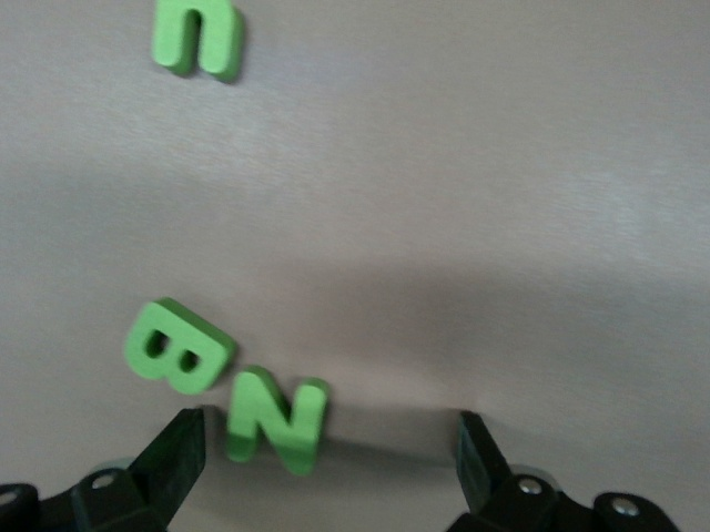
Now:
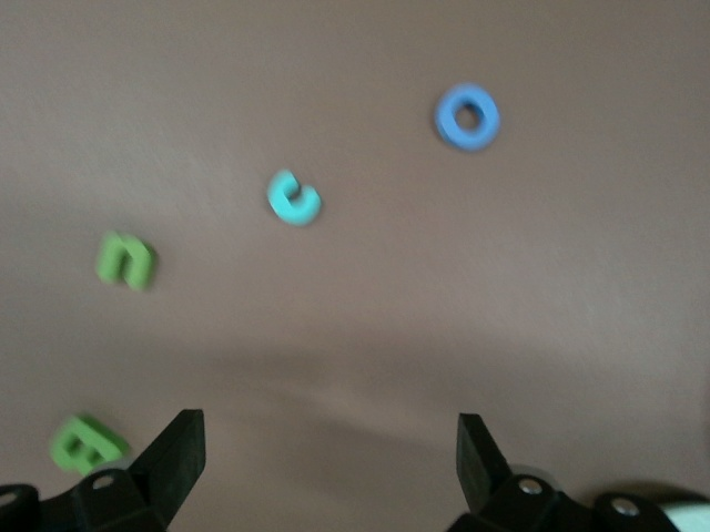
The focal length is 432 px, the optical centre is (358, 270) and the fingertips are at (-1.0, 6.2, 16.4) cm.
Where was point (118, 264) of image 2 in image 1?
[190, 34]
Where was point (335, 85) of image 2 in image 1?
out of view
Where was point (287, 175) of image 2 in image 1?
out of view
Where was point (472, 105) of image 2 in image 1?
out of view
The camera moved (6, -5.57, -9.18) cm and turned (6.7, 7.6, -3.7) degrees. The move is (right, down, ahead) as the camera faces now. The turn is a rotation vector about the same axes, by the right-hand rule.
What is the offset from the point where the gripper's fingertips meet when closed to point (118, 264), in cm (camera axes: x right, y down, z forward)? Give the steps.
Same point in image 1: (190, 34)
Lens distortion: small
With the camera's turn undone = (190, 34) rotated by (-6.7, -7.6, 3.7) degrees = (147, 72)
Shift in y = 72 - 264 = -192 px
Pixels from centre = 72 - 270 = -198 px
Depth = (focal length · move down - pixels from centre · move ahead) / shift = (432 · (-5.57) - (-198) · (-9.18)) / (-192) = (-2406.24 - 1817.64) / (-192) = -4223.88 / (-192) = 22.0 cm
Right of the camera ≈ -12.4 cm
Down from the camera ≈ -0.3 cm
From the fingertips = (right, down, depth) - fingertips = (-12.4, -0.3, 22.0) - (-1.0, 6.2, 16.4) = (-11.4, -6.5, 5.6) cm
If I closed now, would that point be between the fingertips? no
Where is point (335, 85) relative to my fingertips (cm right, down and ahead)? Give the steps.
Same point in image 1: out of view, so can't triangulate
Estimated depth ≈ 23.2 cm
Right of the camera = (x - centre x) · depth / focal length = (335 - 358) · 23.2 / 432 = -1.2 cm
Down from the camera = (y - centre y) · depth / focal length = (85 - 270) · 23.2 / 432 = -9.9 cm
From the fingertips = (right, down, depth) - fingertips = (-1.2, -9.9, 23.2) - (-1.0, 6.2, 16.4) = (-0.2, -16.1, 6.8) cm
If I closed now, would that point be between the fingertips? no
